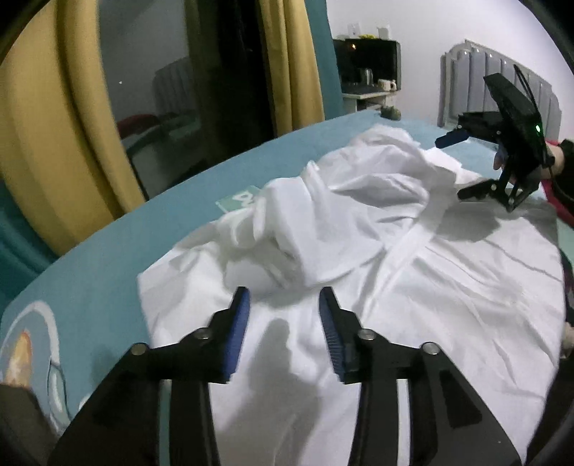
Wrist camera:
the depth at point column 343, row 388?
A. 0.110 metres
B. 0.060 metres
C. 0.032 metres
A

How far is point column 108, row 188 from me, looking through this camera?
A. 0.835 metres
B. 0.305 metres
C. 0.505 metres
B

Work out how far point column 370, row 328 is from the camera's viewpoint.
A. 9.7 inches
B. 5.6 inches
B

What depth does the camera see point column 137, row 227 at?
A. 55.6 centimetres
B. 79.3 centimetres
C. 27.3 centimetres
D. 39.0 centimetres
C

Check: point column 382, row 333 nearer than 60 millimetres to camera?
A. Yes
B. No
B

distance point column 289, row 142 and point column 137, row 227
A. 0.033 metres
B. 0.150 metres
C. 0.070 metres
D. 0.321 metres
D

